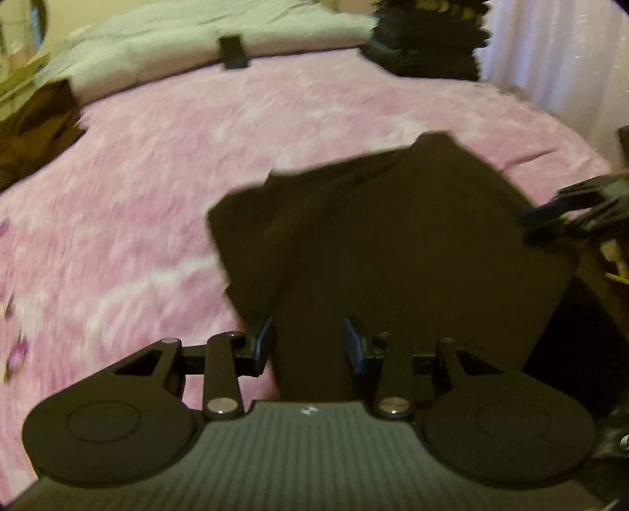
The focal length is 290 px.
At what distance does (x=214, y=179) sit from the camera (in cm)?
31.6

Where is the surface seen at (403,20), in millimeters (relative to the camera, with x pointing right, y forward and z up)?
(259, 610, 656)

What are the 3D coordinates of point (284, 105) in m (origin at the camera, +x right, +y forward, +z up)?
(-0.051, 0.486, 0.266)

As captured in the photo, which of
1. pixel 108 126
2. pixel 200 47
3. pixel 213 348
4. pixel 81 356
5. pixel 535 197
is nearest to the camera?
pixel 213 348

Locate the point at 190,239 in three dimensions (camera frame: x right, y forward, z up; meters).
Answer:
(-0.110, 0.251, 0.011)

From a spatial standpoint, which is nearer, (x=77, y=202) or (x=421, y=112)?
(x=77, y=202)

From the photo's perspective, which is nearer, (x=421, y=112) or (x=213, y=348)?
(x=213, y=348)

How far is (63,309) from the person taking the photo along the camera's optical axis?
0.596 feet

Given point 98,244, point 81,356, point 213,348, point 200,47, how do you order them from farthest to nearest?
point 200,47 > point 98,244 > point 81,356 > point 213,348

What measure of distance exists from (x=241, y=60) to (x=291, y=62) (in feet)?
0.470

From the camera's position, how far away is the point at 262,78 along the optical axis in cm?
60.6

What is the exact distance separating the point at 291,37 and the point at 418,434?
1.025m

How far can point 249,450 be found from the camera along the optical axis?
0.046m

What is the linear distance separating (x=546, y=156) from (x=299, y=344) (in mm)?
607

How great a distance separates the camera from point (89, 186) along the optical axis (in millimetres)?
304

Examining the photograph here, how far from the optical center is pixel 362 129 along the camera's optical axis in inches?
17.00

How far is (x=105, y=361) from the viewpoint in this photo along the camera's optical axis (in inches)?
6.30

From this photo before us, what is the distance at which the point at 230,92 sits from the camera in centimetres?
53.4

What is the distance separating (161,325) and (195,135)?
1.051 feet

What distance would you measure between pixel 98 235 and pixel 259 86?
0.479m

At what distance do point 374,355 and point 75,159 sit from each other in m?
0.536

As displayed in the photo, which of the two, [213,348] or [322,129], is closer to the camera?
[213,348]

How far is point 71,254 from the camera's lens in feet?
0.729
